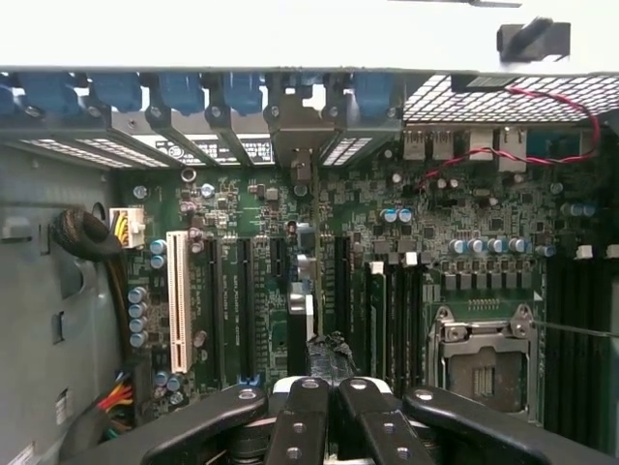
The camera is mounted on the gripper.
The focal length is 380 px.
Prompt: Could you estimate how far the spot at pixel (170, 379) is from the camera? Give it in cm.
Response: 24 cm

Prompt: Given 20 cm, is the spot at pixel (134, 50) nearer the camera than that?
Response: Yes

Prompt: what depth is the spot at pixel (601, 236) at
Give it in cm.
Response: 25 cm

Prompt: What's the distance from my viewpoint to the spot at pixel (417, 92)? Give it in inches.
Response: 6 in

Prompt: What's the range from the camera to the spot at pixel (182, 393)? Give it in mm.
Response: 243 mm

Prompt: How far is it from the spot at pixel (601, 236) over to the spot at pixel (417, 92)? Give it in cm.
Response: 19 cm

